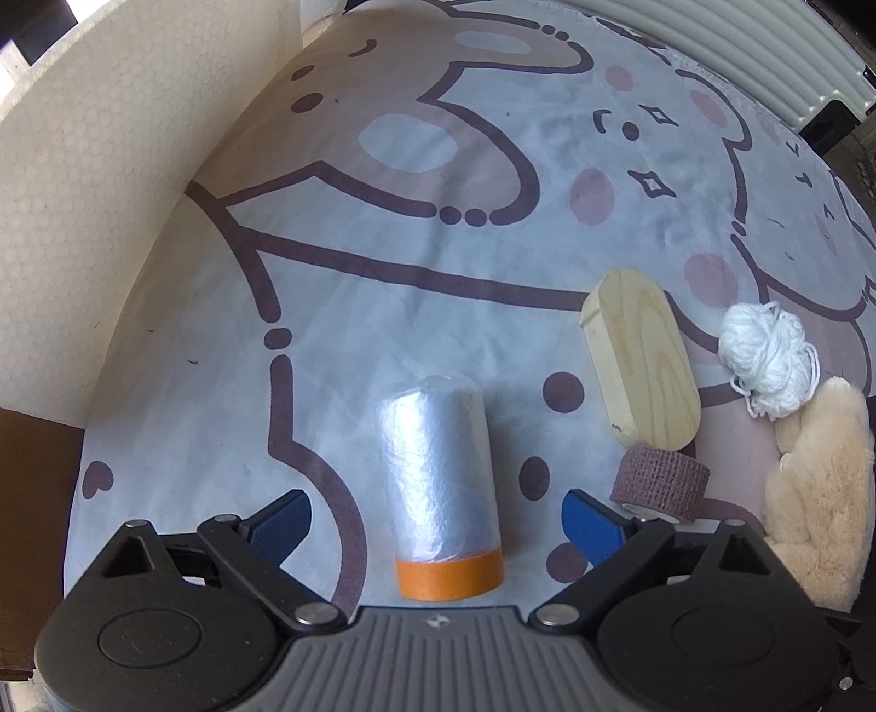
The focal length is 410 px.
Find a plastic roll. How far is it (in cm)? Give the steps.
Location: (433, 426)
Edges: (388, 495), (493, 481)
Span in pixels = √((493 - 388)² + (495 - 481)²) = 106 px
Actual span ≈ 4.1 cm
Depth = focal length · actual span / span in pixels = 410 · 4.1 / 106 = 15.9 cm
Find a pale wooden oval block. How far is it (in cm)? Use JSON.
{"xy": [630, 329], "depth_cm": 17.6}
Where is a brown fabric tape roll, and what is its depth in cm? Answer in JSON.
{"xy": [661, 483], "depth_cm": 14.8}
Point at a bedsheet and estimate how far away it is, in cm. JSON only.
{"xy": [421, 204], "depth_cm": 21.0}
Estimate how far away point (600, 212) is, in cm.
21.4
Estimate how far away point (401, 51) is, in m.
0.243
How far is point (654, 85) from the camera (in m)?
0.251
